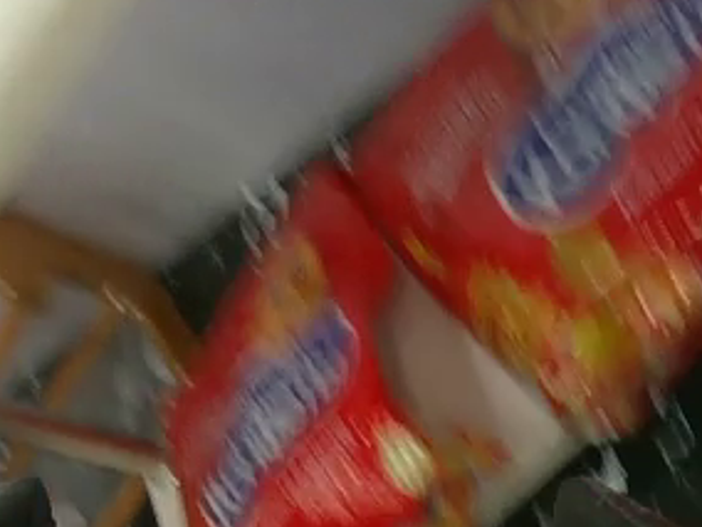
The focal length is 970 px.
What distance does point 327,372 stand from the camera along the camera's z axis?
0.409 m

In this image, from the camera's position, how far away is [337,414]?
0.393 m

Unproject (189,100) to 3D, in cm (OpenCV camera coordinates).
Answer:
(-11.3, -11.1, 68.0)

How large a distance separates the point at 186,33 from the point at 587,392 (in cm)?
39.0

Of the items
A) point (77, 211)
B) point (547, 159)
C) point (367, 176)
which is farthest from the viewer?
point (77, 211)

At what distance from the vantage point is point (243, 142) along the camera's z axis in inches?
28.41

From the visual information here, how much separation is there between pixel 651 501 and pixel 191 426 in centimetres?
23.9

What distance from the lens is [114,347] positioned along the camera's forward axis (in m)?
0.811

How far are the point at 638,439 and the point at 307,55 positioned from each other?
347 millimetres

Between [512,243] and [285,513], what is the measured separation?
14.6 cm

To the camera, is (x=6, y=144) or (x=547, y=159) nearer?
(x=6, y=144)

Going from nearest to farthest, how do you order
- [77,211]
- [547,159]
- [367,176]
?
1. [547,159]
2. [367,176]
3. [77,211]

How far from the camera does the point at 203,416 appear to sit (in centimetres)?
50.7

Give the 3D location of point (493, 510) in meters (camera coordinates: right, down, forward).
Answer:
(0.063, 0.111, 0.427)

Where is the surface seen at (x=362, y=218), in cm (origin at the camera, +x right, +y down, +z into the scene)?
(0.5, -2.1, 47.6)

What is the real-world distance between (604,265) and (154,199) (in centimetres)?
46.9

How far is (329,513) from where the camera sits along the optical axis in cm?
38.6

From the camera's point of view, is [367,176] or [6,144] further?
[367,176]

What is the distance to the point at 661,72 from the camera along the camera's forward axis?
371 millimetres

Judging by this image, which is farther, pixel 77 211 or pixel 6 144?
pixel 77 211

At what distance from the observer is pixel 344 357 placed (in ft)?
1.339

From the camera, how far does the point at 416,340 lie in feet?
1.622

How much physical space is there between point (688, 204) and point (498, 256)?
79 mm
